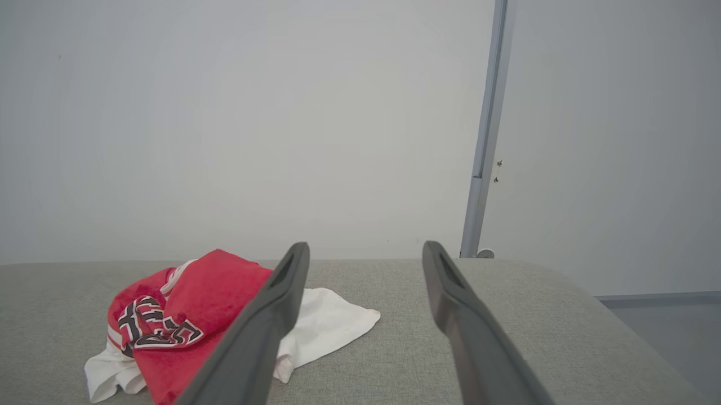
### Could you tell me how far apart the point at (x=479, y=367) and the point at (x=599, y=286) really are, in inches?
Approximately 36 in.

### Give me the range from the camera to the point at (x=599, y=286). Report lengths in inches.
Approximately 28 in.

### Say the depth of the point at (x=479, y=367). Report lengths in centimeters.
About 6 cm.

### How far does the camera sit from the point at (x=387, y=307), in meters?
Estimated at 0.34 m.

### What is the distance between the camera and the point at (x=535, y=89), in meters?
It's about 0.55 m away.

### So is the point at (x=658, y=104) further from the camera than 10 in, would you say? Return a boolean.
True

